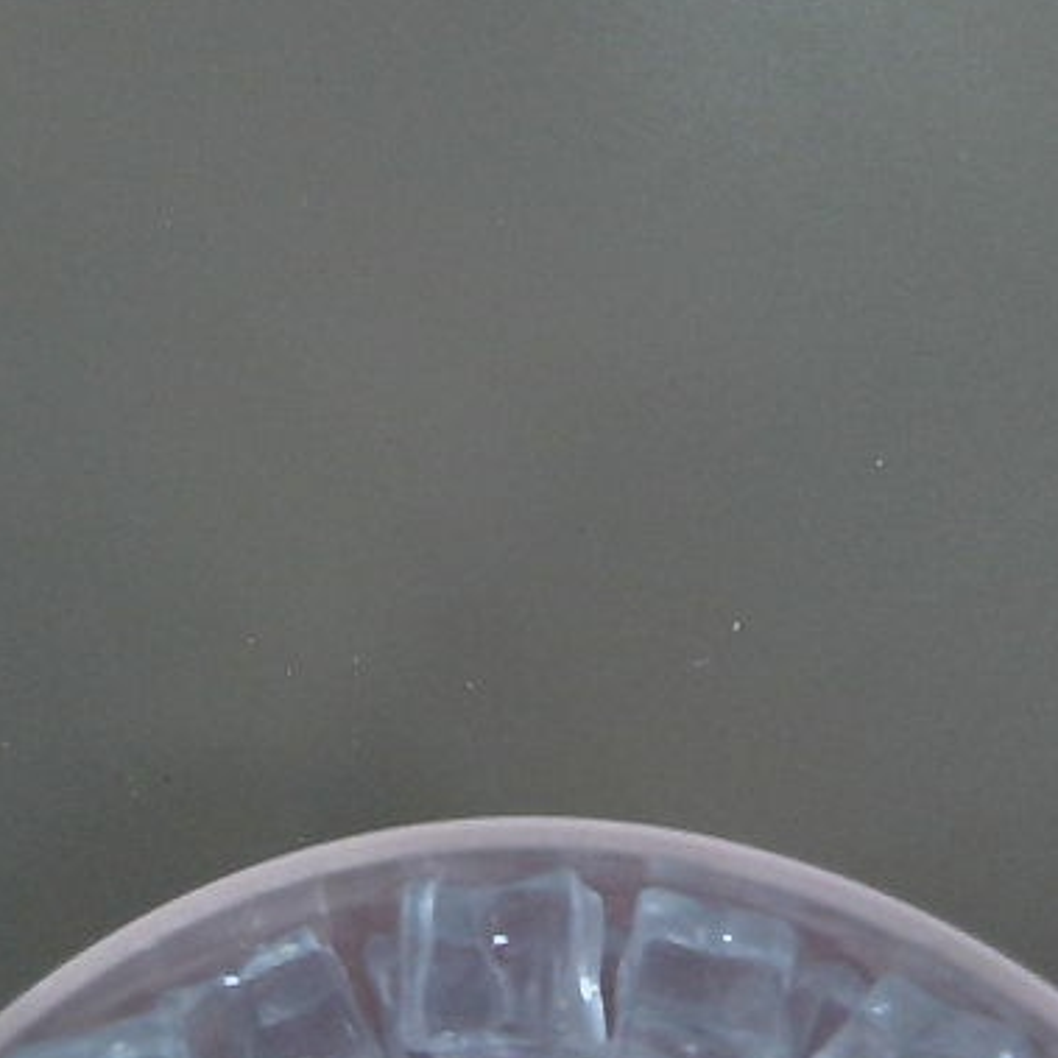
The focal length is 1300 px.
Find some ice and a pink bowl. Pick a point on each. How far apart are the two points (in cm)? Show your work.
Ice: at (704, 1048), depth ~ 17.4 cm
Pink bowl: at (336, 889), depth ~ 18.0 cm
Offset across the image ~ 5.4 cm
Depth offset = 18.0 - 17.4 = 0.6 cm
Total distance = sqrt(offset across the image**2 + depth offset**2) = sqrt(5.4**2 + 0.6**2) = 5.4 cm
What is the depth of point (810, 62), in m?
0.270
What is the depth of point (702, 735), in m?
0.244
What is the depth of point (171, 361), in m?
0.275
